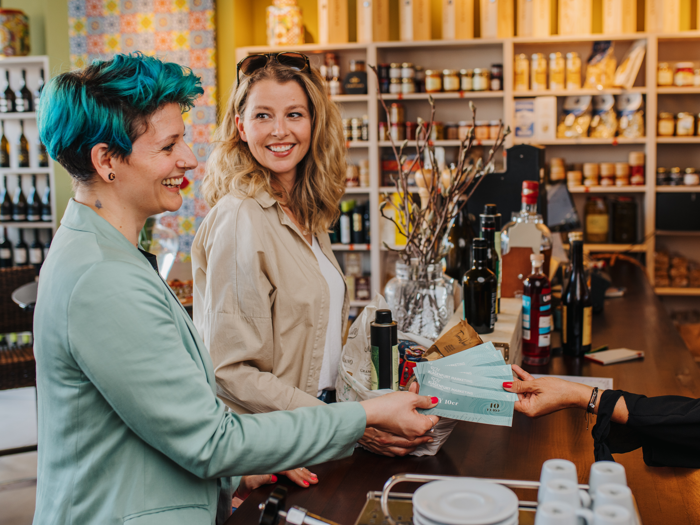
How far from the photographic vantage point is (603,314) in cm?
254

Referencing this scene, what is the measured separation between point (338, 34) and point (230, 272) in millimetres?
3711

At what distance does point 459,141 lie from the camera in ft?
15.2

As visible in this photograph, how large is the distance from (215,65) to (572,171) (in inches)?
112

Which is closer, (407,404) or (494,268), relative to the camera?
(407,404)

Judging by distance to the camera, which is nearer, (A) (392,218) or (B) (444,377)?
(B) (444,377)

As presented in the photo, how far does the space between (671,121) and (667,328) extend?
276cm

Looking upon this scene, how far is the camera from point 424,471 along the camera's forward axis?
1.15 m

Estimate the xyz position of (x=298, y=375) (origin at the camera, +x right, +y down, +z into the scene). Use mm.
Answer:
(-129, 281, 1536)

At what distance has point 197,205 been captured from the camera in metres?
4.90

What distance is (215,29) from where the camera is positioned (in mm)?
4780

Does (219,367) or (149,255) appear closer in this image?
(149,255)

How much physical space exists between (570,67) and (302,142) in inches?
138

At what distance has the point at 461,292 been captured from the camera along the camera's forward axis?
5.81 ft

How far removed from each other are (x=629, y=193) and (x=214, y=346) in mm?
4312

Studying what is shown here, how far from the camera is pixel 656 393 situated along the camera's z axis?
1.62 meters

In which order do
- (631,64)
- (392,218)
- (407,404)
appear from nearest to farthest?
1. (407,404)
2. (392,218)
3. (631,64)

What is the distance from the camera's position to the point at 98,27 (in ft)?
15.9

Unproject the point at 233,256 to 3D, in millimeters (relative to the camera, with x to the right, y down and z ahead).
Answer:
(-272, -15, 1432)

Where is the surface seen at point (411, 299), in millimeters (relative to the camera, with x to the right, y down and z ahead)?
(164, 98, 1667)

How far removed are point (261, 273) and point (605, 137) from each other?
386cm

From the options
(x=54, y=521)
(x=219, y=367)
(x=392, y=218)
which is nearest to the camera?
(x=54, y=521)

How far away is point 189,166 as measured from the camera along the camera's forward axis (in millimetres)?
1068
